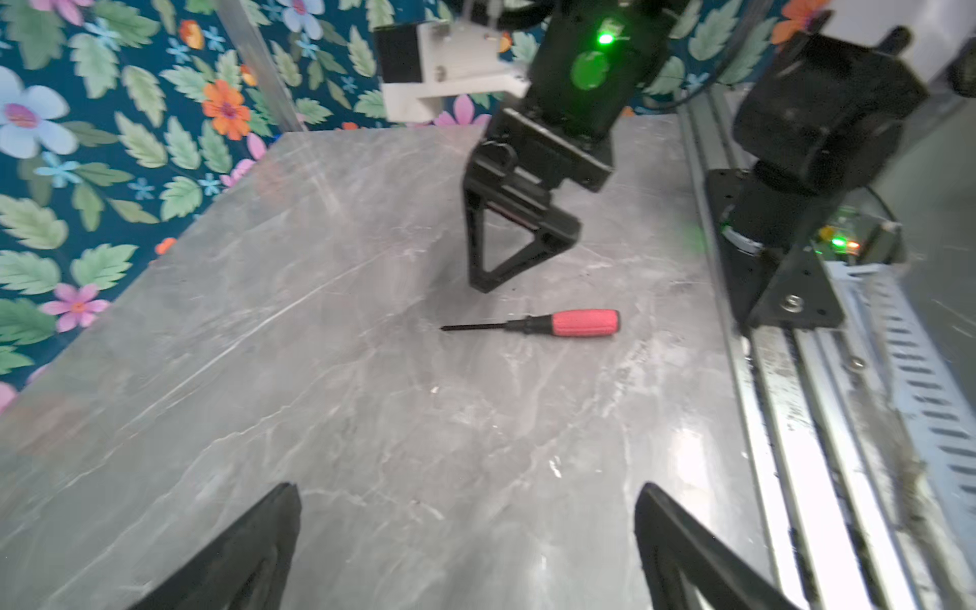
Does reaching the screwdriver located at x=577, y=323 mean moving the hand left or right? right
Distance the end effector must still advance to come level with the screwdriver located at x=577, y=323 (cm)? about 19.7 cm
